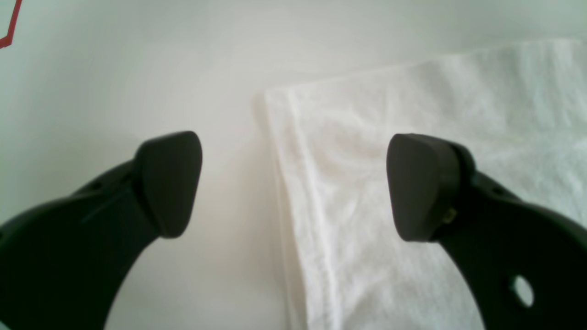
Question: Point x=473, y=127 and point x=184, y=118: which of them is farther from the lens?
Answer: Point x=184, y=118

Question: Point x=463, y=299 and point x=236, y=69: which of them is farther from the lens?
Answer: Point x=236, y=69

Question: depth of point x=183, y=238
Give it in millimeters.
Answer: 157 millimetres

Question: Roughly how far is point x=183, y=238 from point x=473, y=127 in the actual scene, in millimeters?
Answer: 185 millimetres

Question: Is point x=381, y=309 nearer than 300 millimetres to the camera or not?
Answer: Yes

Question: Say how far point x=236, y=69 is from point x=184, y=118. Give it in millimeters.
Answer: 47 millimetres

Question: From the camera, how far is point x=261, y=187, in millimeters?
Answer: 152 millimetres

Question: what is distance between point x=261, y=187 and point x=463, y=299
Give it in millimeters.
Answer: 127 millimetres

